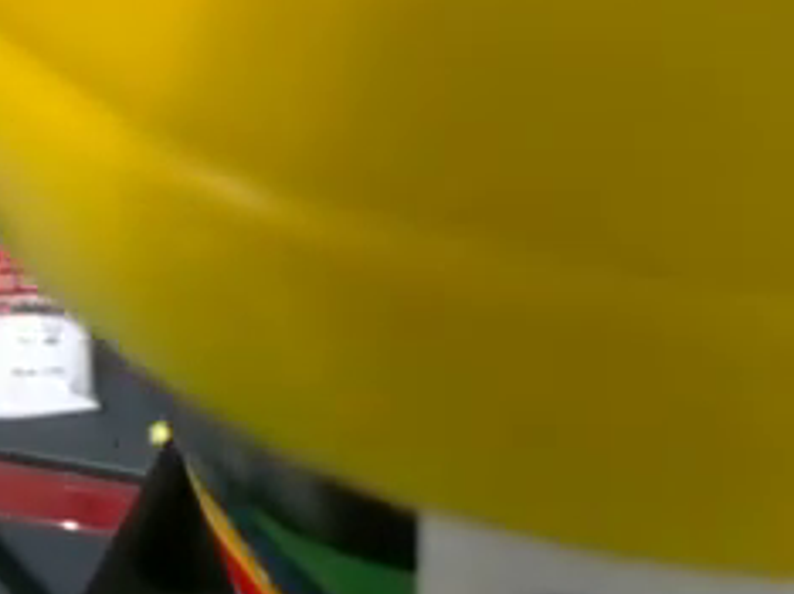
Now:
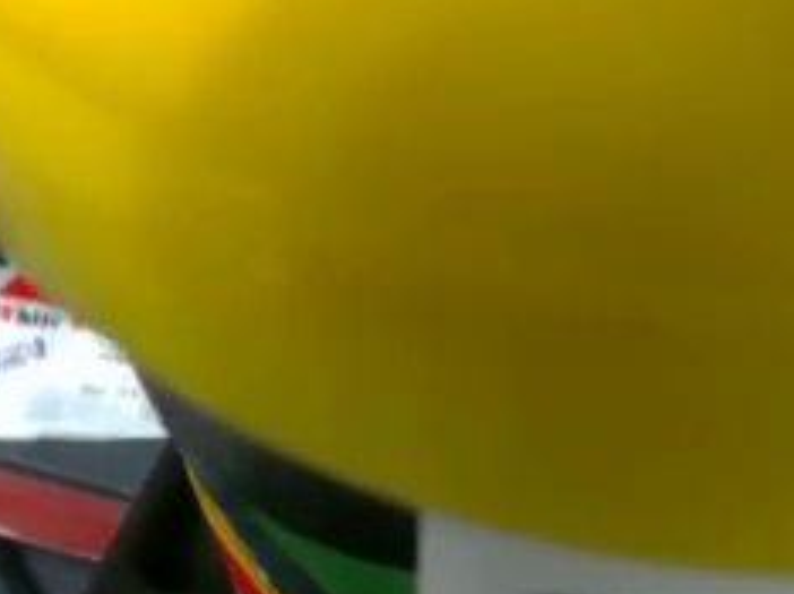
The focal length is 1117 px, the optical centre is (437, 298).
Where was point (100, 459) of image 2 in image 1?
[38, 434]
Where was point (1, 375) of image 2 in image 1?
out of view
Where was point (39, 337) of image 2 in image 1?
out of view
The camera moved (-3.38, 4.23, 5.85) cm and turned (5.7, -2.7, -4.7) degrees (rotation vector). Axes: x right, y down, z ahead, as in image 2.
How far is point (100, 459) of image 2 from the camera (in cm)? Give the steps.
Match in image 1: (38, 434)
Lens distortion: small
With the camera's turn undone = (38, 434) rotated by (-5.7, 2.7, 4.7) degrees = (76, 514)
Disparity in y = 514 − 459 = 55 px
Pixels from centre = 514 − 298 = 216 px
Depth = (focal length × move down − pixels from centre × move ahead) / disparity = (1117 × 4.23 − 216 × 5.85) / 55 = (4724.91 − 1263.6) / 55 = 3461.31 / 55 = 62.9 cm
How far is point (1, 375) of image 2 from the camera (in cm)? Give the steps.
Match in image 1: out of view, so can't triangulate
Depth ≈ 63.8 cm
